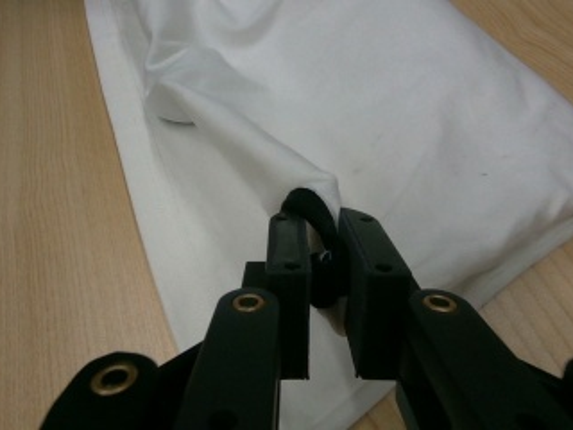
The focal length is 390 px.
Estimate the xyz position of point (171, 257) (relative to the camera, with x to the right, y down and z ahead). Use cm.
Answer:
(-4.8, 1.8, 16.1)

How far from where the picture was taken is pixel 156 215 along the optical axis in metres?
0.173

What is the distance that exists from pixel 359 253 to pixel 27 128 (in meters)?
0.216

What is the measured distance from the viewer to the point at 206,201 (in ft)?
0.564

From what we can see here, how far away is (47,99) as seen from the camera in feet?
0.742

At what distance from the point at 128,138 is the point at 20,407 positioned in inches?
5.00

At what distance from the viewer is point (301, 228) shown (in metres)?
0.093

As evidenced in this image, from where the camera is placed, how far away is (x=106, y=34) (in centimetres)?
25.6

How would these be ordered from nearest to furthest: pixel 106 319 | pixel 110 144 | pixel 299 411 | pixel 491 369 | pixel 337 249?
1. pixel 491 369
2. pixel 337 249
3. pixel 299 411
4. pixel 106 319
5. pixel 110 144

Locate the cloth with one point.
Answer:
[407, 99]

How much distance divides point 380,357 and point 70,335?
0.413 feet

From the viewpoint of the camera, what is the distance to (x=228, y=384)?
0.051 metres

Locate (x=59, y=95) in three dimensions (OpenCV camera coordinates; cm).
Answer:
(-13.4, -7.0, 22.7)

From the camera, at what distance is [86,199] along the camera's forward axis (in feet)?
0.602

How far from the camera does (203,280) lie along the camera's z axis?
155 millimetres

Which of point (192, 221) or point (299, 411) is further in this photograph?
point (192, 221)

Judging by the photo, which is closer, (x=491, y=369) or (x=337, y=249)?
(x=491, y=369)
